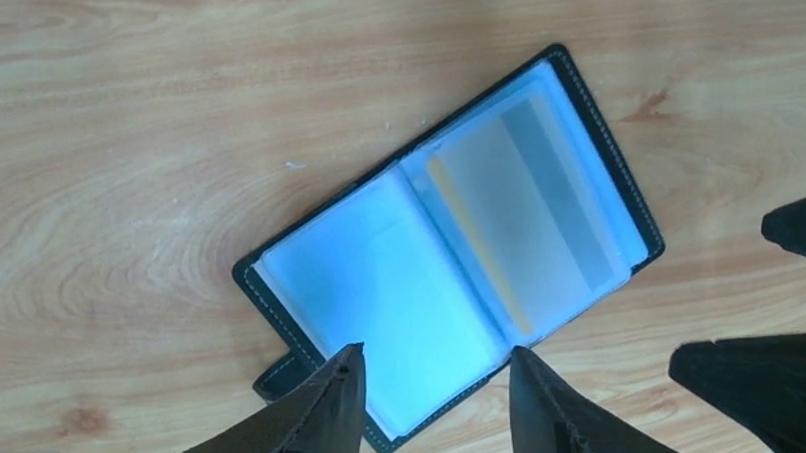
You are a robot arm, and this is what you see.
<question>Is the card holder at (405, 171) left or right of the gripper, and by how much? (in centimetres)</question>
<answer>Left 1.3 cm</answer>
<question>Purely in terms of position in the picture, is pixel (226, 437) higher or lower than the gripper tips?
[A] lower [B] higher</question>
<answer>A</answer>
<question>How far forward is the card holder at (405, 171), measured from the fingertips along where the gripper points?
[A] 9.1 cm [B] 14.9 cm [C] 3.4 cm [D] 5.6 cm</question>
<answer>A</answer>
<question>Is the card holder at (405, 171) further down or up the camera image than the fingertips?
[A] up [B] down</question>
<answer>A</answer>
